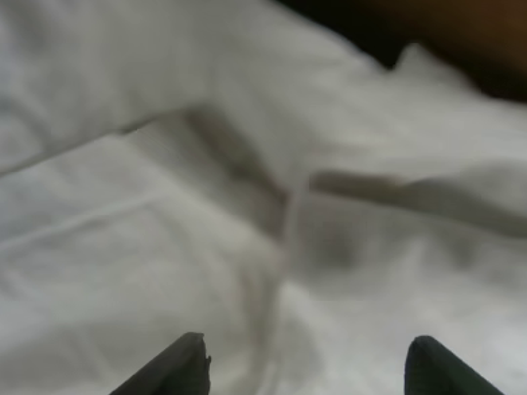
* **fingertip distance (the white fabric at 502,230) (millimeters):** 72
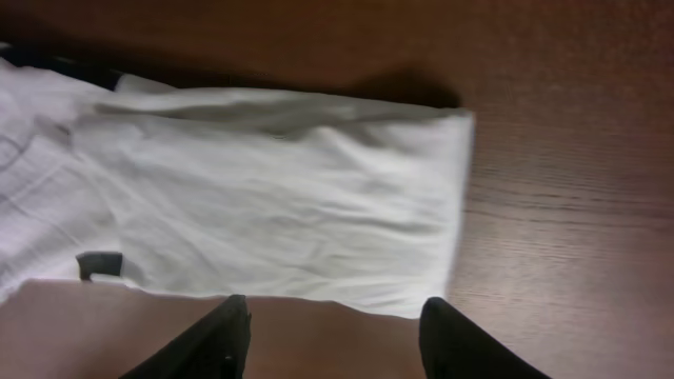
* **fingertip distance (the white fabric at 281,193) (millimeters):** 146
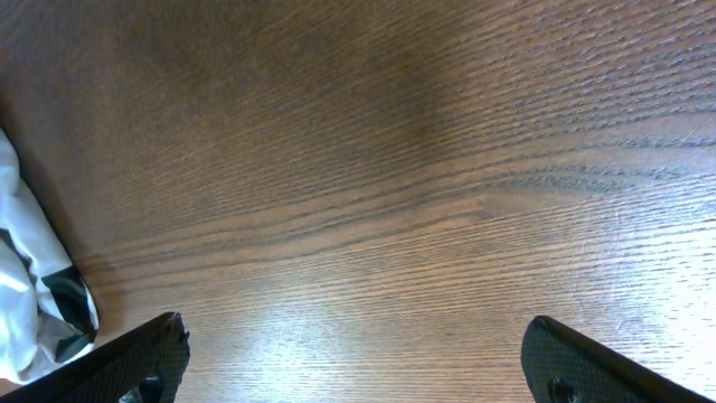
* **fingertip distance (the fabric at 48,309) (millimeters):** 289
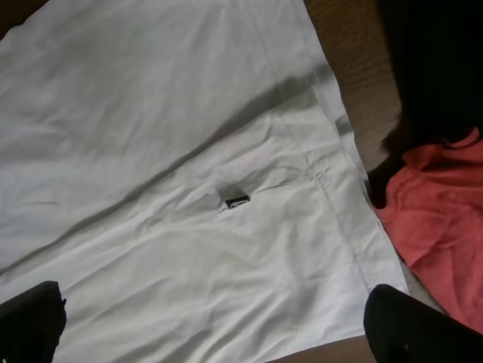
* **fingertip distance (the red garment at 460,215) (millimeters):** 203
